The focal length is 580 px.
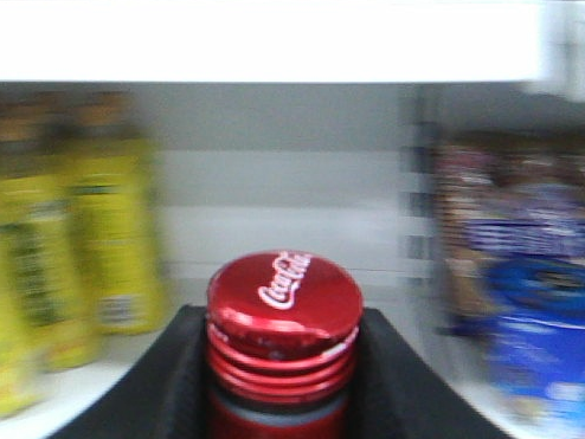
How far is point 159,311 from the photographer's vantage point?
56.3cm

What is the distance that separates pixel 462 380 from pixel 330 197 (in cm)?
22.2

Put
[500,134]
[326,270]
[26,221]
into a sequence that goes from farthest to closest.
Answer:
[500,134]
[26,221]
[326,270]

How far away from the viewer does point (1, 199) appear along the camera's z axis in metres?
0.429

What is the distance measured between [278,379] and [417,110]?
520mm

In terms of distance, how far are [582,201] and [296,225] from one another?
271 millimetres

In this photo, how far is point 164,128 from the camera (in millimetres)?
593

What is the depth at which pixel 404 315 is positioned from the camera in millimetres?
586

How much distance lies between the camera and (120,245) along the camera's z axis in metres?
0.522

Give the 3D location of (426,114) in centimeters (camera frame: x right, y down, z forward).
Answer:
(13.0, -10.2, 56.6)

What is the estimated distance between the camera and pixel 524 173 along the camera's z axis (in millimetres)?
510

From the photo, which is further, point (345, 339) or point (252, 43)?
point (252, 43)

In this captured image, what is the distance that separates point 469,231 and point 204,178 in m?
0.270

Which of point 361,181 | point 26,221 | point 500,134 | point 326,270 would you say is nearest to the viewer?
point 326,270

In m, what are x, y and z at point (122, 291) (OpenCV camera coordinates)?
(-0.155, 0.066, 0.536)

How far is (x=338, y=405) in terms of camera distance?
0.083 metres

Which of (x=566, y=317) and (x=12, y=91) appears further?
(x=12, y=91)

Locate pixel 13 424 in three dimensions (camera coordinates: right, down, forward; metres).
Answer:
(-0.208, 0.153, 0.440)

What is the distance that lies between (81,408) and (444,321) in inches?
13.23

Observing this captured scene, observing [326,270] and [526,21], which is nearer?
[326,270]

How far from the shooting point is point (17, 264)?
440 millimetres

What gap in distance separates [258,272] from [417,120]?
1.627 feet

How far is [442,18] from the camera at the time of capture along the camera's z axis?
0.198m
